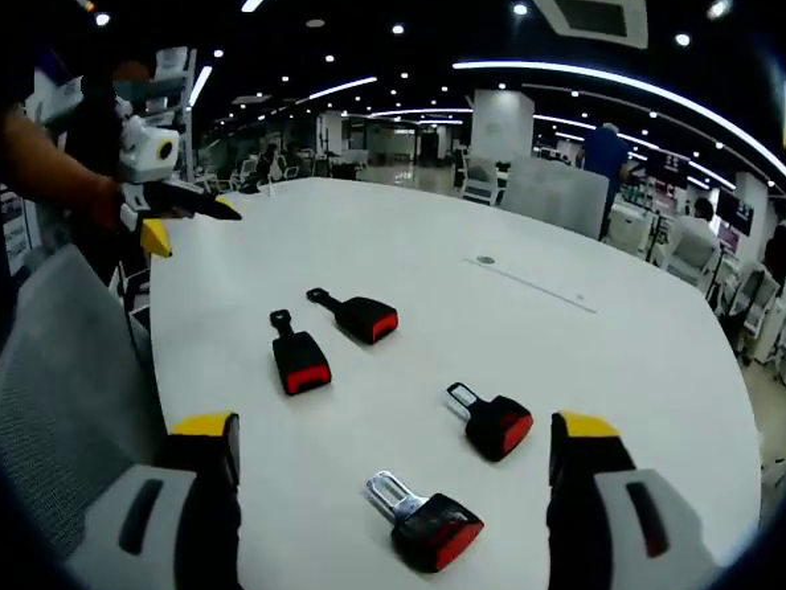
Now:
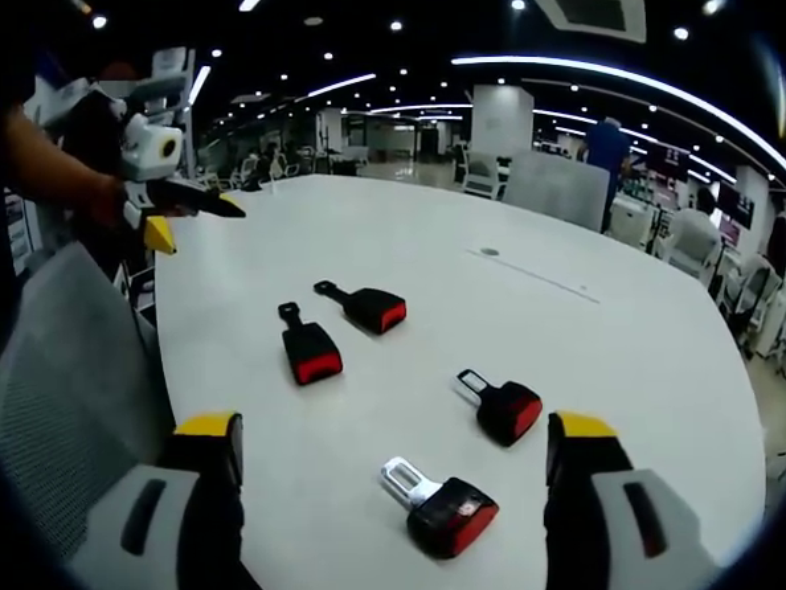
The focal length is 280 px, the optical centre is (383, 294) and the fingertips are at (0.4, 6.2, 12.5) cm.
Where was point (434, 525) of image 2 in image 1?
[418, 540]
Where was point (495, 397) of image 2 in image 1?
[485, 411]
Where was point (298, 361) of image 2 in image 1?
[287, 371]
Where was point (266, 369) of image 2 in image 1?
[256, 377]
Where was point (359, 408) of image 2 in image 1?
[348, 418]
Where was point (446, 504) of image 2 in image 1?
[430, 520]
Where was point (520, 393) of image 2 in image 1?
[510, 408]
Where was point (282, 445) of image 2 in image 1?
[271, 453]
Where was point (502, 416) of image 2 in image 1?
[491, 431]
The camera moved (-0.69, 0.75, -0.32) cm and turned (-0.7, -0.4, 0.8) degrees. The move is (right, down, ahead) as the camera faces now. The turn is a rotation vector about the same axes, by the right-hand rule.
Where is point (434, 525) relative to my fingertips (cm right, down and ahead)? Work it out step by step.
Match in image 1: (418, 540)
Lens distortion: too large to triangulate
Depth by eye: about 12.5 cm
Right of the camera: about 3.1 cm
Down from the camera: about 14.1 cm
Offset = (right, down, depth) - fingertips = (3.1, 14.1, 12.5) - (0.4, 6.2, 12.5) = (2.7, 7.9, 0.0) cm
If I closed now, would that point be between the fingertips? no
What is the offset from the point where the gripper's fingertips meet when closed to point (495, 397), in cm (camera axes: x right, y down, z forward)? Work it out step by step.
Match in image 1: (485, 411)
Lens distortion: too large to triangulate
Depth by eye: about 21.7 cm
Right of the camera: about 9.7 cm
Down from the camera: about 8.9 cm
Offset = (right, down, depth) - fingertips = (9.7, 8.9, 21.7) - (0.4, 6.2, 12.5) = (9.3, 2.7, 9.2) cm
If I closed now, would that point be between the fingertips? no
